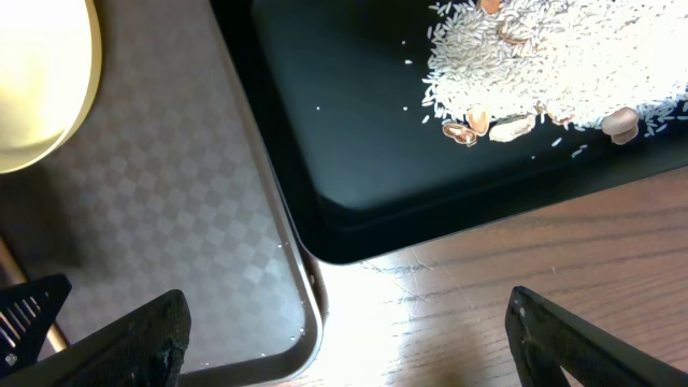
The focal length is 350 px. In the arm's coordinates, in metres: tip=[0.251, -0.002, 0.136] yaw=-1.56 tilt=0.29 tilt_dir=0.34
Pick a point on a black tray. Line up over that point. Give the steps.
Black tray: pixel (385, 187)
Going straight down, the gripper lands at: (362, 210)
Error right in the picture ≈ 0.015 m
Error up in the picture ≈ 0.016 m
Picture right, in the arm's axes = (cos(yaw), sin(yaw)) = (cos(-1.56), sin(-1.56)) = (0.011, -1.000)
Picture up, in the arm's axes = (-sin(yaw), cos(yaw)) = (1.000, 0.011)
Move = error right × picture right + error up × picture up = 0.015 × (0.011, -1.000) + 0.016 × (1.000, 0.011) = (0.016, -0.015) m
Goal = tip + move = (0.251, -0.002) + (0.016, -0.015) = (0.267, -0.017) m
Length of the move = √(0.016² + (-0.015)²) = 0.022 m
Lined up before the move (within 0.02 m)? 0.022 ≥ 0.02, so no
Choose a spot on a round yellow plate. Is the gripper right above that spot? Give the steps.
Round yellow plate: pixel (51, 49)
Going straight down, the gripper lands at: (362, 210)
Error right in the picture ≈ -0.216 m
Error up in the picture ≈ 0.108 m
Picture right, in the arm's axes = (cos(yaw), sin(yaw)) = (cos(-1.56), sin(-1.56)) = (0.011, -1.000)
Picture up, in the arm's axes = (-sin(yaw), cos(yaw)) = (1.000, 0.011)
Move = error right × picture right + error up × picture up = -0.216 × (0.011, -1.000) + 0.108 × (1.000, 0.011) = (0.106, 0.217) m
Goal = tip + move = (0.251, -0.002) + (0.106, 0.217) = (0.357, 0.215) m
Length of the move = √(0.106² + 0.217²) = 0.242 m
Lined up (within 0.02 m)? 0.242 ≥ 0.02, so no
